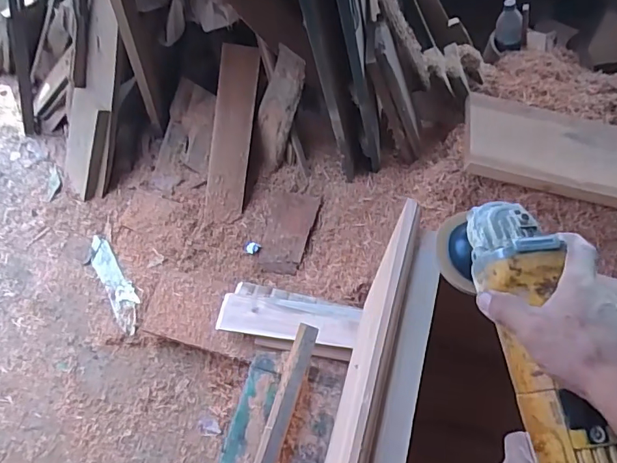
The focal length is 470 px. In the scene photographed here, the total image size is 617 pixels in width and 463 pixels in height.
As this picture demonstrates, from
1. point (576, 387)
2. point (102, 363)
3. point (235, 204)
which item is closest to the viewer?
point (576, 387)

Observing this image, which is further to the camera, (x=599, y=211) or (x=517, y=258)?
(x=599, y=211)

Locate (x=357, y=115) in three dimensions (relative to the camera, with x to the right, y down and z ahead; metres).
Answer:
(0.117, -0.276, 1.120)

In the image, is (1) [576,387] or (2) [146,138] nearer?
(1) [576,387]

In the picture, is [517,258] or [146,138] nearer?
[517,258]

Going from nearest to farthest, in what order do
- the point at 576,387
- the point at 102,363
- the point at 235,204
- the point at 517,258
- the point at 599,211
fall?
the point at 576,387 < the point at 517,258 < the point at 599,211 < the point at 102,363 < the point at 235,204

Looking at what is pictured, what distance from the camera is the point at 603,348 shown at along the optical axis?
31.3cm

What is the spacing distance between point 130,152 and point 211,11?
0.494 m

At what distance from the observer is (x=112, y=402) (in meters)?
1.266

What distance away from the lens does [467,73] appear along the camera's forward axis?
1.358 m

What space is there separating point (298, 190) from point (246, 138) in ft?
0.721

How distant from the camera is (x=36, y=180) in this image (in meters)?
1.496

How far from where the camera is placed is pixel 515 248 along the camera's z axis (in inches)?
15.25

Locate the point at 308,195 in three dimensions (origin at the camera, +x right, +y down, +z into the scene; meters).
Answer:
(-0.001, -0.109, 1.427)

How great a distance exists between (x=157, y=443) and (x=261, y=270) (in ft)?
1.748

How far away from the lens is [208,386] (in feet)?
4.204

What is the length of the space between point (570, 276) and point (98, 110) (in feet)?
4.206

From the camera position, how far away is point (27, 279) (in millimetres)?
1374

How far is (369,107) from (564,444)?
89.4 centimetres

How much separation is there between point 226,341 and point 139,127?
2.402 ft

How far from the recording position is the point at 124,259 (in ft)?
4.607

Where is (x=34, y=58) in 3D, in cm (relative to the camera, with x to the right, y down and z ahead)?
(-82.1, -52.0, 141.6)

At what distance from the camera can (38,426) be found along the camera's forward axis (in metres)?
1.234
